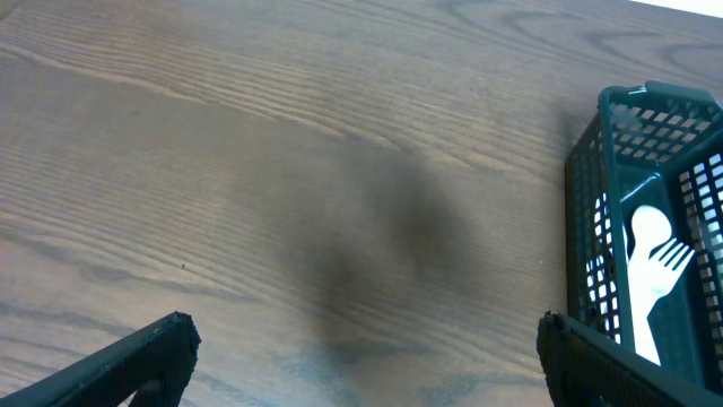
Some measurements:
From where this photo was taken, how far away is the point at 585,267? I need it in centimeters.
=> 29.5 cm
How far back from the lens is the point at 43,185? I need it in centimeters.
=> 34.2 cm
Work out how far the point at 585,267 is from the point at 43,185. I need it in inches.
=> 19.2 in
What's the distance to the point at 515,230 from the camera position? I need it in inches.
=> 13.5 in
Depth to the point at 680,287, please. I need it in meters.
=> 0.322 m
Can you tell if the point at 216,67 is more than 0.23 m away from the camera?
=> yes
